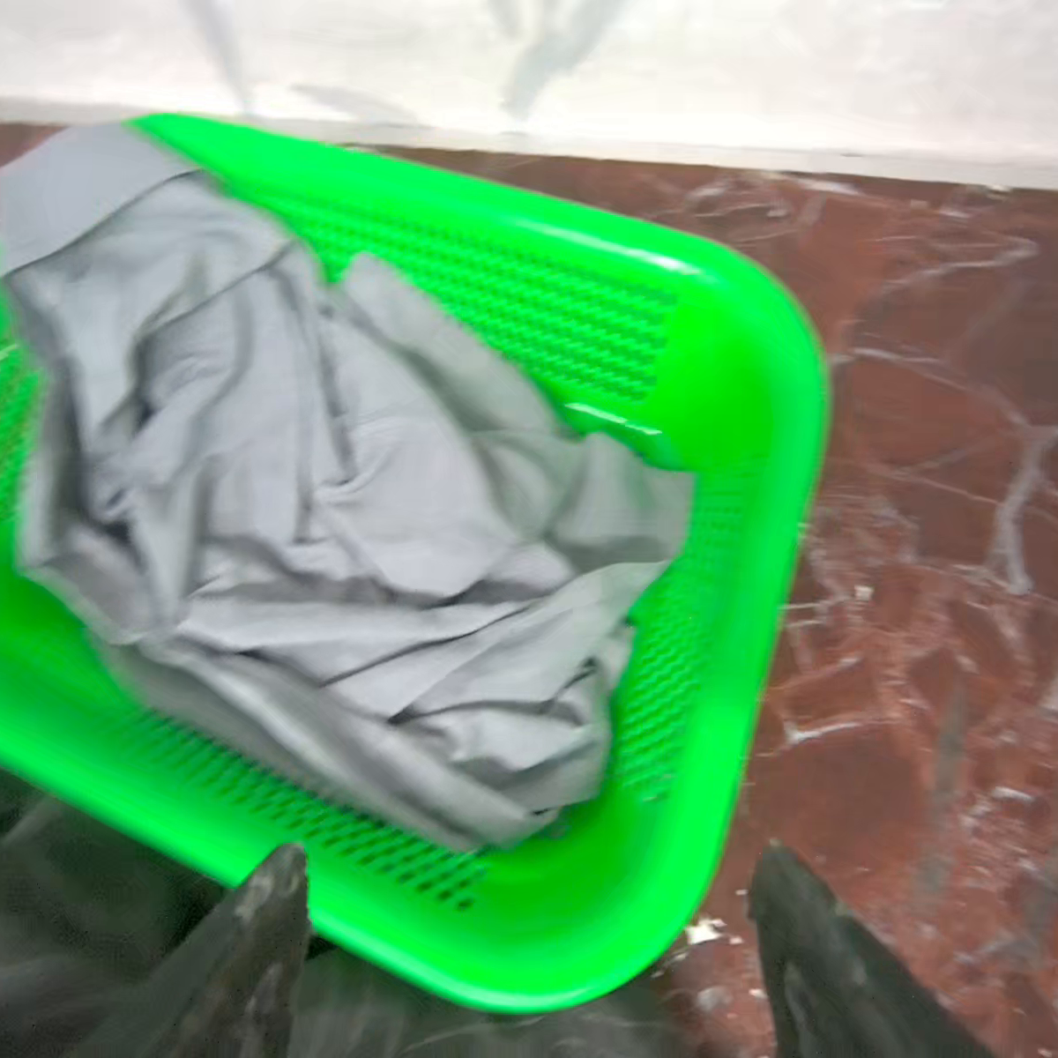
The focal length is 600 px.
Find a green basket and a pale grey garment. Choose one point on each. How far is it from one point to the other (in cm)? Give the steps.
Green basket: at (664, 343), depth ~ 27.6 cm
Pale grey garment: at (353, 560), depth ~ 29.4 cm
Offset across the image ~ 17.7 cm
Depth offset = 29.4 - 27.6 = 1.8 cm
Distance = sqrt(offset across the image**2 + depth offset**2) = sqrt(17.7**2 + 1.8**2) = 17.8 cm
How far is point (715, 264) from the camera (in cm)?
24.3
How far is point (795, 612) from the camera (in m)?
0.294
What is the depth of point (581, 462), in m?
0.301
